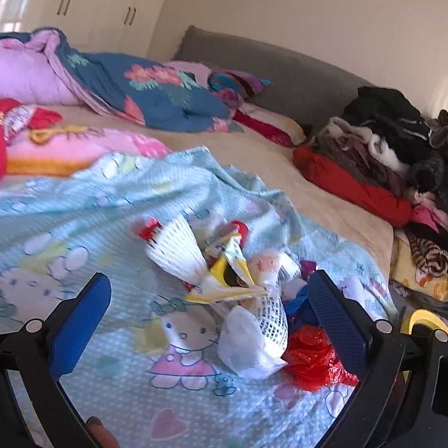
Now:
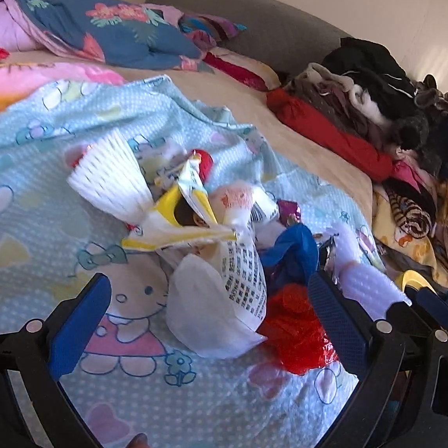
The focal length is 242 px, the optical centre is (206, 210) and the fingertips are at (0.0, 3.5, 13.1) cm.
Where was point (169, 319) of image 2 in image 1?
[219, 350]
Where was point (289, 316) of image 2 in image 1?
[304, 348]
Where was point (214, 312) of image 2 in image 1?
[251, 344]
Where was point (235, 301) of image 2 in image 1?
[265, 335]
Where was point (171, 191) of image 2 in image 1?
[220, 260]
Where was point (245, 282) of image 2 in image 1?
[273, 324]
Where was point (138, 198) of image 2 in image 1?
[196, 265]
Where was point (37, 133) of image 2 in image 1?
[103, 202]
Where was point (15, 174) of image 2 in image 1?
[89, 237]
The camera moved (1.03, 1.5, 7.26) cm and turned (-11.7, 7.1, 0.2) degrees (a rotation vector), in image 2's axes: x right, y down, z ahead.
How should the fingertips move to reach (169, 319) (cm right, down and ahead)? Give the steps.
In image 1: (219, 350)
Lens distortion: too large to triangulate
Depth by eye: about 13.7 cm
Right of the camera: about -2.3 cm
Down from the camera: about 6.7 cm
From the fingertips = (right, down, depth) - fingertips = (-2.3, 6.7, 13.7) - (0.0, 3.5, 13.1) = (-2.3, 3.2, 0.6) cm
If I closed now, would that point be between the fingertips? no
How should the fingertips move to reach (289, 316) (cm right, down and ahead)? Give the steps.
In image 1: (304, 348)
Lens distortion: too large to triangulate
Depth by eye: about 15.3 cm
Right of the camera: about 5.9 cm
Down from the camera: about 7.5 cm
From the fingertips = (right, down, depth) - fingertips = (5.9, 7.5, 15.3) - (0.0, 3.5, 13.1) = (5.9, 4.0, 2.2) cm
If I closed now, would that point be between the fingertips? no
